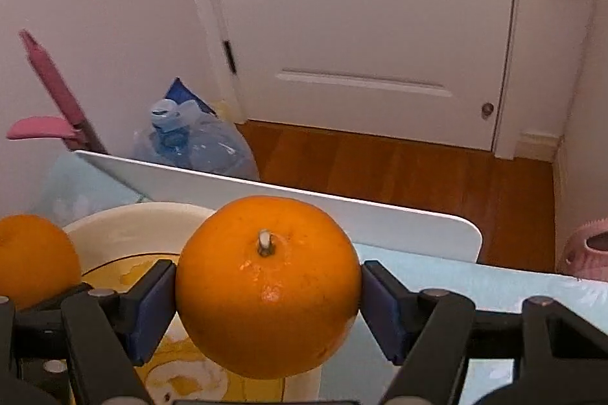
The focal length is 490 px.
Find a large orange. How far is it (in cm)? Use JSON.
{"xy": [266, 278], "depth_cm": 11.8}
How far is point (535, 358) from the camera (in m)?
0.066
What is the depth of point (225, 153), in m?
0.902
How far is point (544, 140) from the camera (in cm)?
116.8
